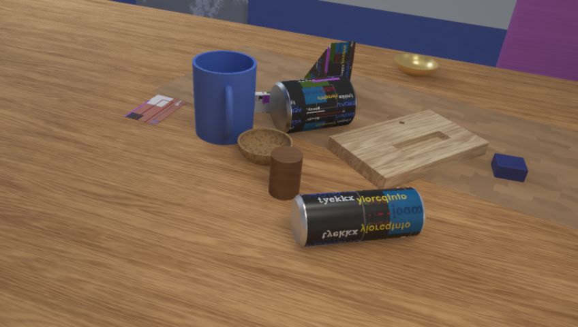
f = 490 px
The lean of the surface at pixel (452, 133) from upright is 90 degrees.
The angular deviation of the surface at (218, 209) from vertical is 90 degrees.
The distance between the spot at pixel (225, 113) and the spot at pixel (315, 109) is 13.2 cm.
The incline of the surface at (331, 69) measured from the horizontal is 89 degrees.
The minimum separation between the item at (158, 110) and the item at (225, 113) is 5.2 cm.
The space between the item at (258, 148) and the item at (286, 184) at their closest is 2.7 cm.
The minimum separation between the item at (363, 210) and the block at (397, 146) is 4.6 cm.
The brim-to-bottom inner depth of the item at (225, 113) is 10.1 cm.
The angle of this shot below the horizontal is 32 degrees.
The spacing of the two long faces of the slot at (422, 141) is 2.4 cm.
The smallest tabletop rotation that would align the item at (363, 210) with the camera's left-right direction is 13 degrees.
